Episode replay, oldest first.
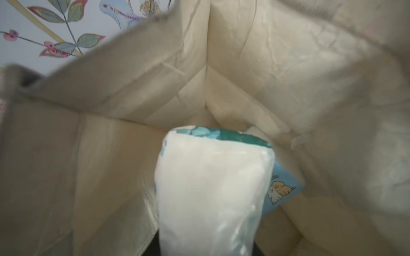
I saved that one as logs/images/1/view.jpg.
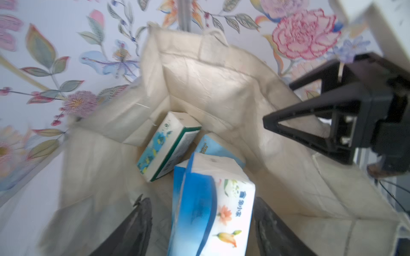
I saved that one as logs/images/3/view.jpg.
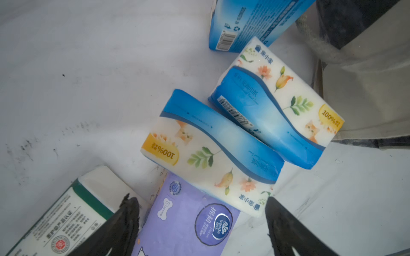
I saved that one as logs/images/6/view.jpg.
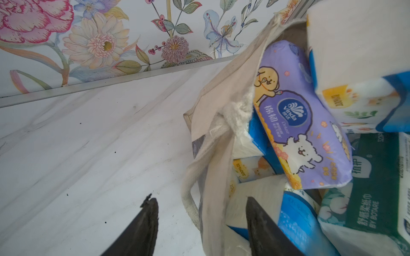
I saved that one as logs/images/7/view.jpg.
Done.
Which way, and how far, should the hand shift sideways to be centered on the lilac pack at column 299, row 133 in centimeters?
right by 8.9 cm
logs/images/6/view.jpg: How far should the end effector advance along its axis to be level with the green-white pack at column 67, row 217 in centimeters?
3.2 cm
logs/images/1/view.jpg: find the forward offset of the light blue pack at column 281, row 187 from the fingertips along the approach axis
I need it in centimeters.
7.2 cm
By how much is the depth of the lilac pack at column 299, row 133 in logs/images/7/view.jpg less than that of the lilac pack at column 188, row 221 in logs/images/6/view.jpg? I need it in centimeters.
3.3 cm
